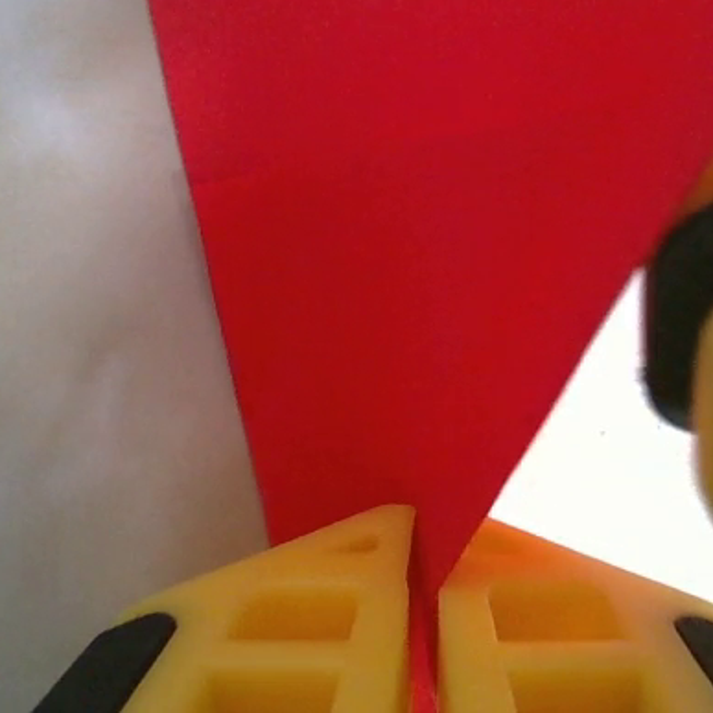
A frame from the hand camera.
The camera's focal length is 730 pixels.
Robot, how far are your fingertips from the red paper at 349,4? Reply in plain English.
Looks like 6.6 cm.
